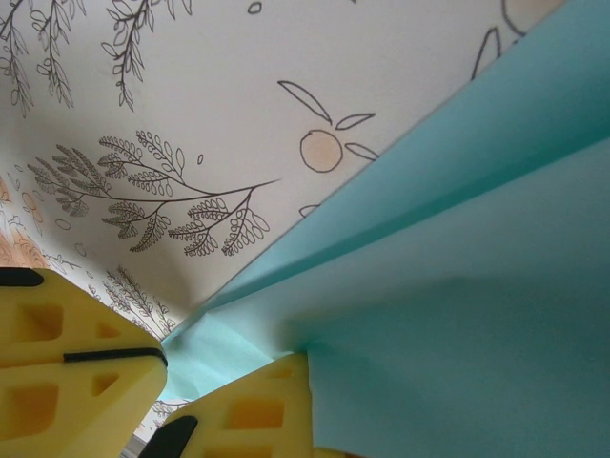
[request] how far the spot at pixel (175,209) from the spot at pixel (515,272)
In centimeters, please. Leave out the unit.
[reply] 7.8
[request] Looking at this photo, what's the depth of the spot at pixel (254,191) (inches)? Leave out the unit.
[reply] 3.1
